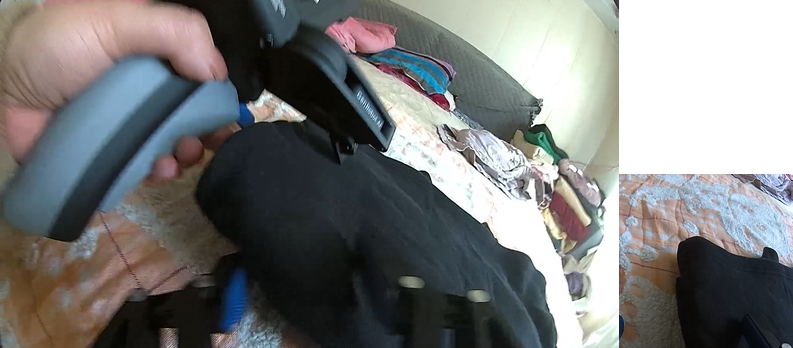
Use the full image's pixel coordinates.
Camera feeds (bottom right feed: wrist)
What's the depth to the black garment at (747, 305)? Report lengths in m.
0.125 m
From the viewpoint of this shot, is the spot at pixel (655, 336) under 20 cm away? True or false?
True
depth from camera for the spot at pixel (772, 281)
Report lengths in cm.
16.6 cm
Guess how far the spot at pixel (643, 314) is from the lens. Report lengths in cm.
11.0 cm
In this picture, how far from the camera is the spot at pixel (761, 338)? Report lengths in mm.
78 mm
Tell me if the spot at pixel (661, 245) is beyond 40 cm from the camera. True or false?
False
